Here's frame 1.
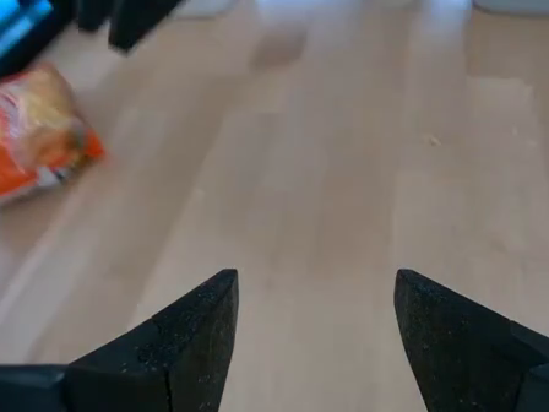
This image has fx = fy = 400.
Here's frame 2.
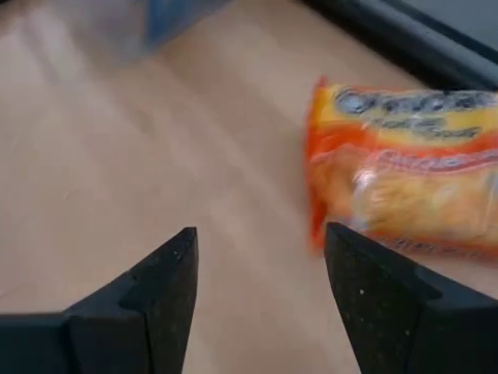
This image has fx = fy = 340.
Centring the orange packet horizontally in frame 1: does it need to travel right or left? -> right
